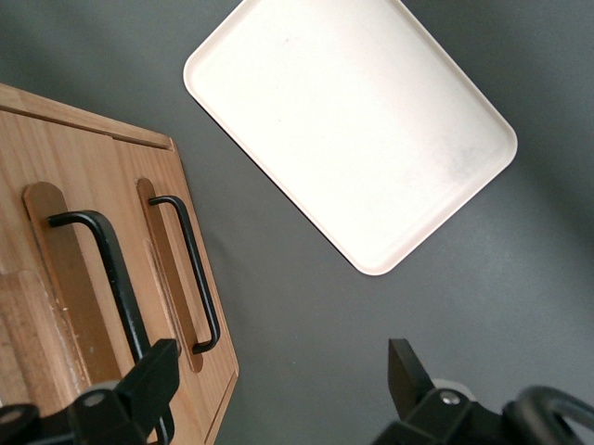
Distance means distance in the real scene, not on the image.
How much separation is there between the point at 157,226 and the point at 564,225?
0.508 meters

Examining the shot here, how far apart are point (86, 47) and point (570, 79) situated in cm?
62.1

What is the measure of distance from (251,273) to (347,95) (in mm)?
268

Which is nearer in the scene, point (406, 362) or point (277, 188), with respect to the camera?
point (406, 362)

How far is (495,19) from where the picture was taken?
44.0cm

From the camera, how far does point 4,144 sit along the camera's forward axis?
0.196m

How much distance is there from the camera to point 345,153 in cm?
46.9

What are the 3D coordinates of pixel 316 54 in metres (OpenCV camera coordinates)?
(0.018, -0.215, 0.455)

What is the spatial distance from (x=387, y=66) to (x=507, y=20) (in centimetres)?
15.6

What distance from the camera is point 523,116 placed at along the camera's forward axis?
1.491ft

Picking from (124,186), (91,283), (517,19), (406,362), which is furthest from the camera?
(517,19)

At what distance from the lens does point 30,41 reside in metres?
0.461

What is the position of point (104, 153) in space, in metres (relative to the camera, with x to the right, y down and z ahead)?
(-0.163, -0.058, 0.294)

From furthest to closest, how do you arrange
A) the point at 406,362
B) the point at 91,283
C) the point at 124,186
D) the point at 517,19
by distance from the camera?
the point at 517,19 > the point at 124,186 > the point at 91,283 > the point at 406,362

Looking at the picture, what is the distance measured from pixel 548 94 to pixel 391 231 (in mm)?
262

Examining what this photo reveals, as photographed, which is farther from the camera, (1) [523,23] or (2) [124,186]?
(1) [523,23]

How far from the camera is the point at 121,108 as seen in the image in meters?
0.470

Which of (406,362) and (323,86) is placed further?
(323,86)

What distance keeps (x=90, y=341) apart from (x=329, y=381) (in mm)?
375

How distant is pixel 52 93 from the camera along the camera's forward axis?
46.9 centimetres

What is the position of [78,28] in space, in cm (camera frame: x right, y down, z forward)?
(-28.9, -25.2, 45.9)

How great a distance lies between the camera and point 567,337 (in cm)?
49.2

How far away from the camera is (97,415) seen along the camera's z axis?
0.302 ft
